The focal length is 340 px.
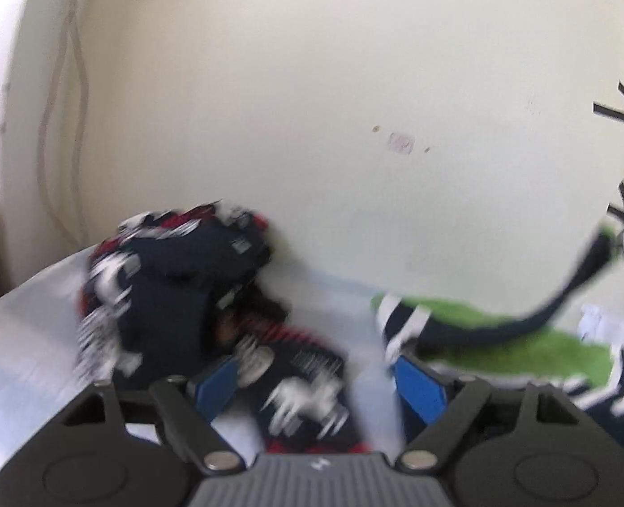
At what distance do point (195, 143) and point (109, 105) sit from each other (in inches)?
7.34

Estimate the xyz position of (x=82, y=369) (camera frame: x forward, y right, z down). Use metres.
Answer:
(0.212, -0.188, 0.089)

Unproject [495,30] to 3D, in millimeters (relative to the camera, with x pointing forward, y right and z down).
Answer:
(364, 273, -347)

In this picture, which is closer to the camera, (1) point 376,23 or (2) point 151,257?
(2) point 151,257

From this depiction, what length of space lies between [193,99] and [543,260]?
64.0 centimetres

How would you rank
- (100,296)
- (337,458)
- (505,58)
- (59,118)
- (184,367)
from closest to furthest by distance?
(337,458), (184,367), (100,296), (505,58), (59,118)

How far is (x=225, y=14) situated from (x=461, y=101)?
371 mm

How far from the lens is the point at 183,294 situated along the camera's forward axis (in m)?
0.232

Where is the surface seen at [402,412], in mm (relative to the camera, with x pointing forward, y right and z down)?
(259, 79, 138)

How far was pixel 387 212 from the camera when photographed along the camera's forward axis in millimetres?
492

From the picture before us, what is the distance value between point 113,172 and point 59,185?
142mm

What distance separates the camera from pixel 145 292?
8.98 inches

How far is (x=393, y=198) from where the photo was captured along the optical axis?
1.590 ft

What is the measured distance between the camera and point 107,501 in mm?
38

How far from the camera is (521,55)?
1.228 ft

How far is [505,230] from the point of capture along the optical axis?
1.579ft

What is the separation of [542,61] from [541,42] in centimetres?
3.4

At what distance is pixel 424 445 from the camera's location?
6.0 centimetres

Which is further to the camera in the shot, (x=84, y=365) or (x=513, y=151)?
(x=513, y=151)

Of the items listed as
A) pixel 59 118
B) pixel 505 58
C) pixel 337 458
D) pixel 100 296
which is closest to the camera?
pixel 337 458

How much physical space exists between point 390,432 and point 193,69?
1.738ft

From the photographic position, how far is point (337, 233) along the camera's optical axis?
1.674 feet
